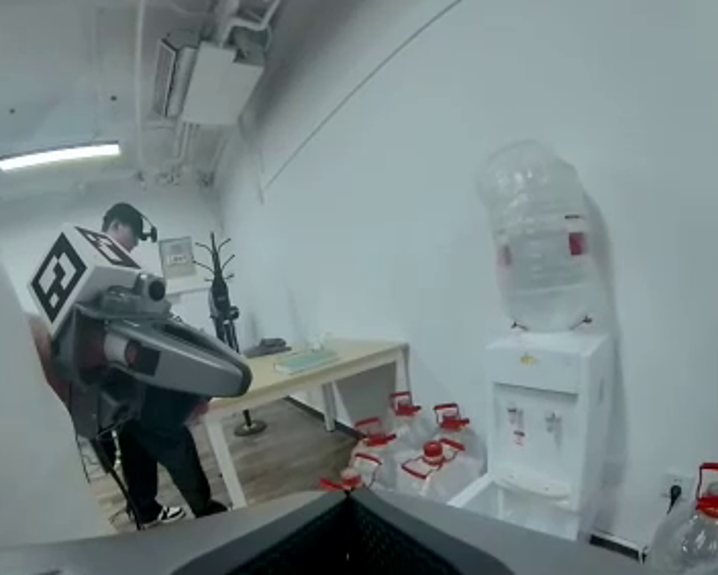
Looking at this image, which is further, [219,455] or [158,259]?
[158,259]

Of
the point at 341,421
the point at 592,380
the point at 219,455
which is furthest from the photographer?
the point at 341,421

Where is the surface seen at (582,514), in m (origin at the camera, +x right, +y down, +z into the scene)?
(0.651, 0.617, 0.615)

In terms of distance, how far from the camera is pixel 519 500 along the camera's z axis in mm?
728

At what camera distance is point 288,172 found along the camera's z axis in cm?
241.0

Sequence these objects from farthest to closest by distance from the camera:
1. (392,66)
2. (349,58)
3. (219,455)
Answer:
(349,58) > (392,66) > (219,455)

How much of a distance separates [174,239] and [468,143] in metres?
4.120

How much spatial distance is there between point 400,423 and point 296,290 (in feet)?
4.973

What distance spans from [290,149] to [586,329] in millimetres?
2320

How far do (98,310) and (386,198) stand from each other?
1478mm

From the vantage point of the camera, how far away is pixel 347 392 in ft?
6.698

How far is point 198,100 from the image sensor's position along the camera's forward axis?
232.9 centimetres

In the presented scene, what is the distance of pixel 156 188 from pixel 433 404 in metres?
4.585

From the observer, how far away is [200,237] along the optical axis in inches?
164.59

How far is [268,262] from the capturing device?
297.0 centimetres

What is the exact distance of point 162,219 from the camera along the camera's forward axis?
393.8cm

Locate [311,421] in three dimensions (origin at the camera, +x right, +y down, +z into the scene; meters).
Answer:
(-0.426, 1.167, 2.517)

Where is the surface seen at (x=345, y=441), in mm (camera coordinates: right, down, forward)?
(-94, 1095, 2018)

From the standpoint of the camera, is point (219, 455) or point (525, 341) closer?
point (525, 341)

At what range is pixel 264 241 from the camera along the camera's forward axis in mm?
3002

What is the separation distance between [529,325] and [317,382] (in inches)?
32.90

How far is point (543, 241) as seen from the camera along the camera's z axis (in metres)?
0.715

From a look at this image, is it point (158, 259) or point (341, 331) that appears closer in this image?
point (341, 331)
